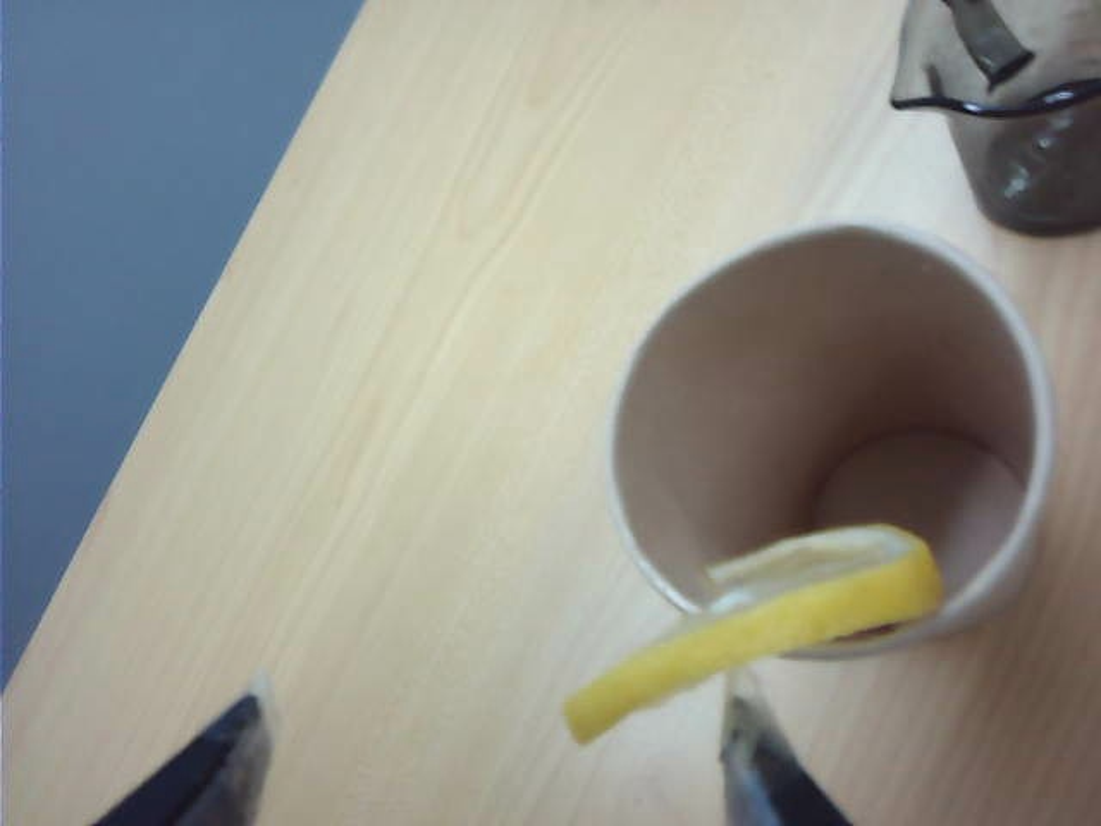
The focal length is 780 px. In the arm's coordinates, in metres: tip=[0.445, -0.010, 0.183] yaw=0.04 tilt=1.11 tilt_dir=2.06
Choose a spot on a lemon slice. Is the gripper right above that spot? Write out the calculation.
Lemon slice: pixel (812, 589)
Going straight down, the gripper lands at: (895, 760)
Gap right in the image ≈ 0.031 m (measured in the arm's xy plane; from this camera angle, the point appears left of the landing spot)
Gap up in the image ≈ 0.018 m
Image right, in the arm's axes = (cos(yaw), sin(yaw)) = (cos(0.04), sin(0.04)) = (0.999, 0.040)
Image up, in the arm's axes = (-sin(yaw), cos(yaw)) = (-0.040, 0.999)
Move = gap right · image right + gap up · image up = 0.031 · (0.999, 0.040) + 0.018 · (-0.040, 0.999) = (0.030, 0.019) m
New position = tip + move = (0.445, -0.010) + (0.030, 0.019) = (0.475, 0.009) m
Distance to move = √(0.030² + 0.019²) = 0.036 m
Lined up (within 0.02 m)? 0.036 ≥ 0.02, so no
